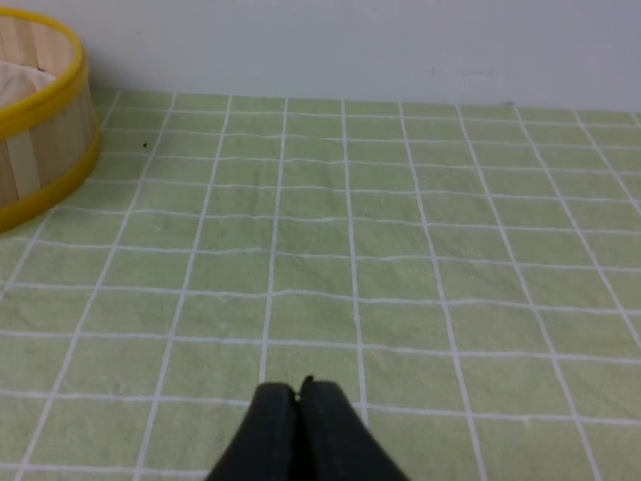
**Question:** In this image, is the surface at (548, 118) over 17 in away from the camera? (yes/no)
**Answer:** Yes.

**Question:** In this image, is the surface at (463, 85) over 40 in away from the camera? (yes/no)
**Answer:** No.

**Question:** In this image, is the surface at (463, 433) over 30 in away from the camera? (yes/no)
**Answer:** No.

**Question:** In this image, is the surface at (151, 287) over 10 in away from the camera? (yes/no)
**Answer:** Yes.

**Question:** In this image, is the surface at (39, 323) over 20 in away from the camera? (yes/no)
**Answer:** No.

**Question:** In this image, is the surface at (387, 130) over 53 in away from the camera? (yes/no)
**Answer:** No.

